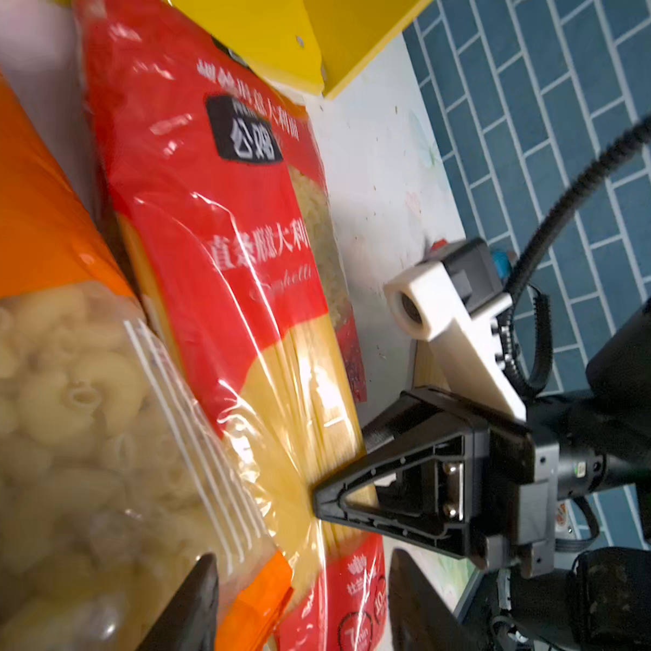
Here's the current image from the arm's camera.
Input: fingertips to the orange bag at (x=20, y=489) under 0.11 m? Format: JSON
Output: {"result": true}
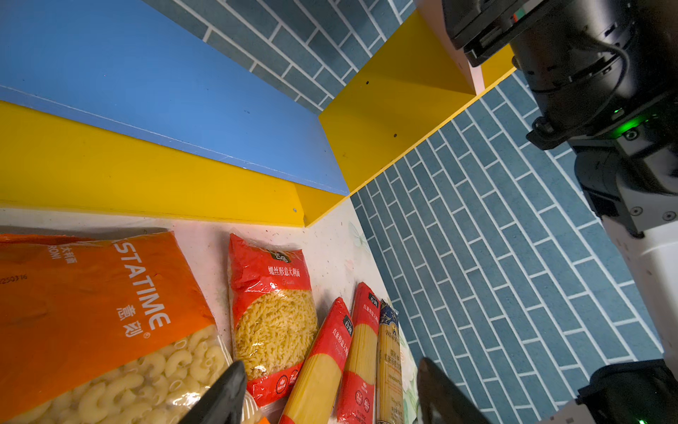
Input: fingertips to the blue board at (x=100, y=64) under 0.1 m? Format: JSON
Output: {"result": false}
